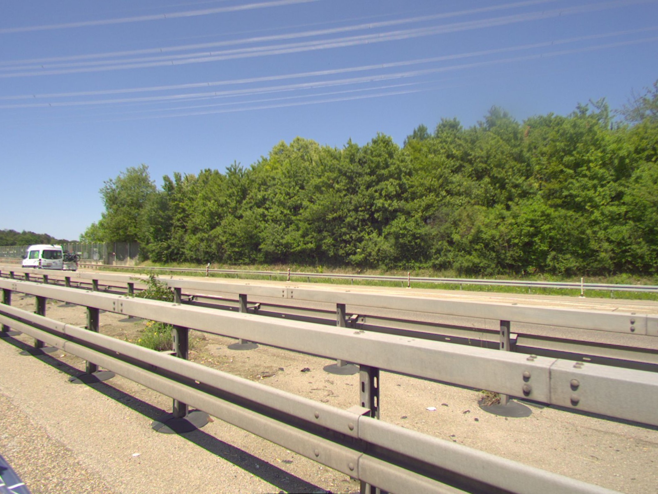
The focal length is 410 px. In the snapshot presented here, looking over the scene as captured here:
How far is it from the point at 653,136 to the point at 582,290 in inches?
618

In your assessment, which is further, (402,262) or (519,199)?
(402,262)

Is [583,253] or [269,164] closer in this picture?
[583,253]

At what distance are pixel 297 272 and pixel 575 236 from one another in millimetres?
22337

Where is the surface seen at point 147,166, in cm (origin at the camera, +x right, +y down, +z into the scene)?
(-2670, -1139, 5894)

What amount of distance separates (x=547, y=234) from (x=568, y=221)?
1678mm

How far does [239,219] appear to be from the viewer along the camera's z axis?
47601 mm

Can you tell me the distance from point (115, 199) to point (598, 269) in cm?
5620

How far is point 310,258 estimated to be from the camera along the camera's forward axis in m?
39.6

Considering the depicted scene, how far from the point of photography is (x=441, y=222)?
32.7 metres

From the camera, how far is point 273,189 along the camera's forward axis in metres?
43.9

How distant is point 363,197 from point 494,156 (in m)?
10.8

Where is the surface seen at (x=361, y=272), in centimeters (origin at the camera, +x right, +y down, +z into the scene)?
(277, 213, 3582)

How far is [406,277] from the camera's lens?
33.0 metres

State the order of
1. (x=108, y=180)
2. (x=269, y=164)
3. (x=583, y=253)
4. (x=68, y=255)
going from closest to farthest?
(x=583, y=253) < (x=68, y=255) < (x=269, y=164) < (x=108, y=180)

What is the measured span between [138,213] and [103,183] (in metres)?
6.40

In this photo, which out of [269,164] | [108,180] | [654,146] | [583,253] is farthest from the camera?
[108,180]

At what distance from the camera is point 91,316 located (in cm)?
955

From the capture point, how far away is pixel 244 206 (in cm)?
4487

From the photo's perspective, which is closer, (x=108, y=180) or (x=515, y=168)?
(x=515, y=168)

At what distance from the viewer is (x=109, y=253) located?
194 ft

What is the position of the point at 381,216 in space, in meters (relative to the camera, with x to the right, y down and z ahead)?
(4.45, -2.49, 35.26)

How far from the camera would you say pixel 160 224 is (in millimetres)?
48997
